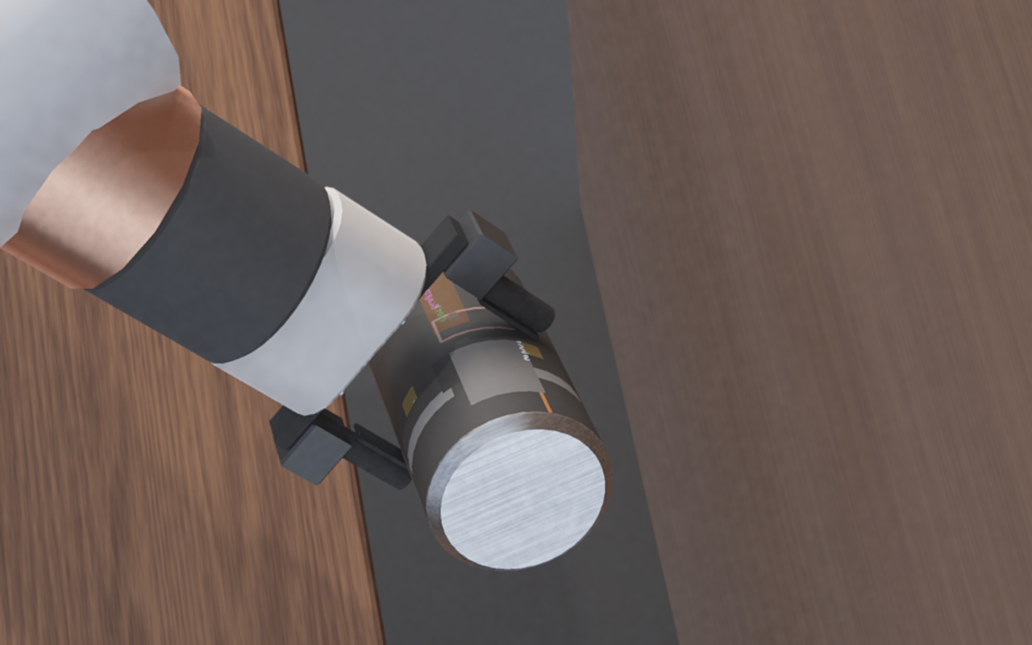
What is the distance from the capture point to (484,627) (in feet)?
6.31

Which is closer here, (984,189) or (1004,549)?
(984,189)

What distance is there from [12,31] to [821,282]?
316mm

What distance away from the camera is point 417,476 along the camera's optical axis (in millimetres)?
803

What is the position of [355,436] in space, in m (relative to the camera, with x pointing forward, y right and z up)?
(0.837, -0.058, -0.041)

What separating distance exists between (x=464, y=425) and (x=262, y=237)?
0.10 metres

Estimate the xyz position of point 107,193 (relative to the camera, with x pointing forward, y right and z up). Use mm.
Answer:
(723, -127, 40)

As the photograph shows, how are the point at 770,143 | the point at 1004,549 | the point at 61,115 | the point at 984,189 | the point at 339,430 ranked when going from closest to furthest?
1. the point at 984,189
2. the point at 1004,549
3. the point at 61,115
4. the point at 339,430
5. the point at 770,143

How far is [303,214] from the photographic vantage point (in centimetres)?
76.5

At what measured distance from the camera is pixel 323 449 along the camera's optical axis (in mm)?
827

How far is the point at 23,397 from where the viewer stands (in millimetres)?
1007

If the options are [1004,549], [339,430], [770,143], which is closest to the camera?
[1004,549]

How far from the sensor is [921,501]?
0.74 m

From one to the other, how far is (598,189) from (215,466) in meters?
0.89

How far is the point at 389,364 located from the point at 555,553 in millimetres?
94

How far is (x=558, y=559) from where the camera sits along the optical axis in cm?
194.6

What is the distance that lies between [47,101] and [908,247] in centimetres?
26.0

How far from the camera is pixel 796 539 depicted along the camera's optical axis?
1060 millimetres

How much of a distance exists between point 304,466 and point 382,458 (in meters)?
0.03

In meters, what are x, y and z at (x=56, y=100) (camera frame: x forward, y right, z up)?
(0.699, -0.138, 0.067)

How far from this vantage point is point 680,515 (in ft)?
5.43

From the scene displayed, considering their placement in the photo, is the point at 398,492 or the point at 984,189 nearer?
the point at 984,189

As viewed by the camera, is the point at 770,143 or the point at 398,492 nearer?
the point at 770,143
